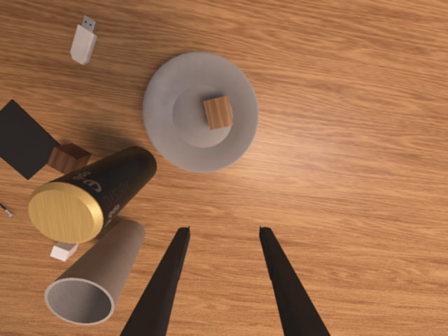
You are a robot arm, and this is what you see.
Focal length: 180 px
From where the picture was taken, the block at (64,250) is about 0.275 meters away.
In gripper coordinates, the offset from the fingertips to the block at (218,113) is 0.007 meters left, 0.055 meters up and 0.139 meters forward.
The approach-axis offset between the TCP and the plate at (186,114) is 0.163 meters.
